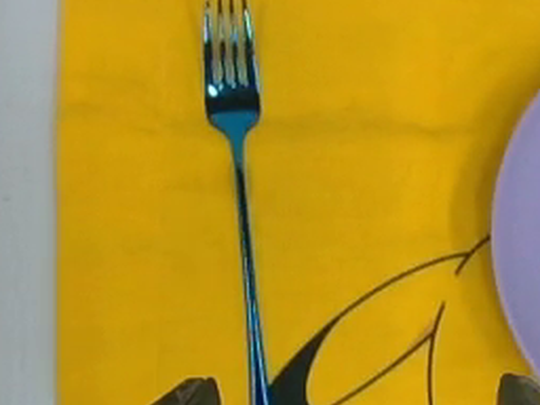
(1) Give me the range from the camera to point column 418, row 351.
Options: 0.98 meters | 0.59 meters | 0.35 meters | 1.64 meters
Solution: 0.35 meters
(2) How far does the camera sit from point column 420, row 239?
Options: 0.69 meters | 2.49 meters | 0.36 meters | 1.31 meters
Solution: 0.36 meters
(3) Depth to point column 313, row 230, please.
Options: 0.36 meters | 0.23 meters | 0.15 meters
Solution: 0.36 meters
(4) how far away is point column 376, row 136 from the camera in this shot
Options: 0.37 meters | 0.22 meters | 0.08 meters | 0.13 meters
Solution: 0.37 meters
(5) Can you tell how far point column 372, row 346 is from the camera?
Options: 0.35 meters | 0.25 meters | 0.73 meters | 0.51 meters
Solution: 0.35 meters
